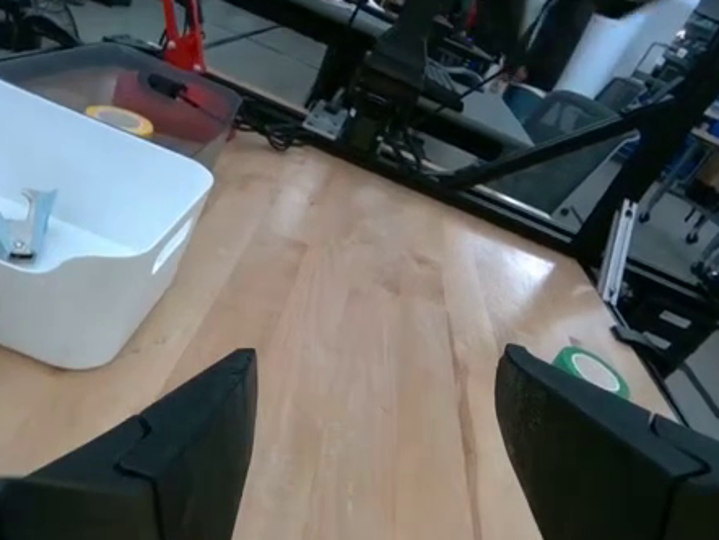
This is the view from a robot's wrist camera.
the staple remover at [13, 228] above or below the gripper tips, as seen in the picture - Above.
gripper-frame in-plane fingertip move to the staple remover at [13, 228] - Left by 0.205 m, then down by 0.030 m.
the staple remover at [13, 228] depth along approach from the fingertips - 0.220 m.
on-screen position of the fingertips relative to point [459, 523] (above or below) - Above.
